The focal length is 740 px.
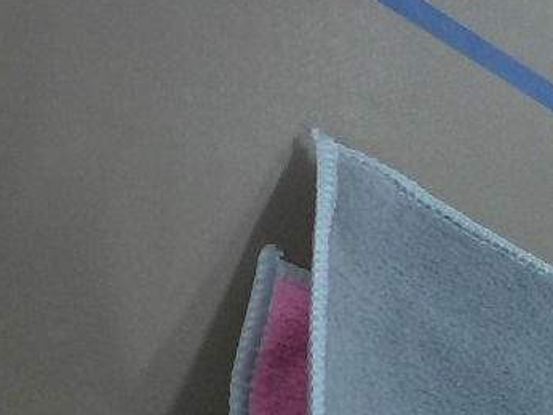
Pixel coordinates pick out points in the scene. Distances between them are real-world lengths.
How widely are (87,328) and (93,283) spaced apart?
1.1 cm

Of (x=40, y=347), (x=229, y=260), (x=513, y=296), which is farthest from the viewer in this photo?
(x=513, y=296)

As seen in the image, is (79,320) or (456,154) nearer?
(79,320)

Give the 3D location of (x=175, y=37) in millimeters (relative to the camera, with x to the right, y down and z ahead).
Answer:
(-29, -48, 207)

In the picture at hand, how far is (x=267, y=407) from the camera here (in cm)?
19.5

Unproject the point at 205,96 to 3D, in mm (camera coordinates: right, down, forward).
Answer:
(-20, -31, 209)

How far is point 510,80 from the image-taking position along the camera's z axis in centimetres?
26.7

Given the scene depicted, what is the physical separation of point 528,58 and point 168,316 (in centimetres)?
16.6

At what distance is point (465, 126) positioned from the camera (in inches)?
9.99

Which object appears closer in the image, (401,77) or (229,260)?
(229,260)

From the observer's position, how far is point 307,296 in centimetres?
20.8

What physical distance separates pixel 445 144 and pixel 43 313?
0.459 feet

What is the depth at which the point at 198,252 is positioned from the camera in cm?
20.1

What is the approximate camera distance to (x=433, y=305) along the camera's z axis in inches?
8.80

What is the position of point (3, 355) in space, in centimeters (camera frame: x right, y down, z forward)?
(-6.4, 3.5, 17.4)

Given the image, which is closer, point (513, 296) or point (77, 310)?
point (77, 310)

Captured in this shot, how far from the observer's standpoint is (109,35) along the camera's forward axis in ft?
0.647

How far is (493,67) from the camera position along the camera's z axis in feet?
0.865

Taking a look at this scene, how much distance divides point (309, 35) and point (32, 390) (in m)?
0.129

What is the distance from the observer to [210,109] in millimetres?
209

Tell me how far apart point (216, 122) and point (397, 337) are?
8.1cm

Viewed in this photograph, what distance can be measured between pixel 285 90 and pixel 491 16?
0.307 ft

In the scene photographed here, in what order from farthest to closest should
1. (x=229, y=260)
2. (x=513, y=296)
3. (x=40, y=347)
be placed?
(x=513, y=296) > (x=229, y=260) > (x=40, y=347)
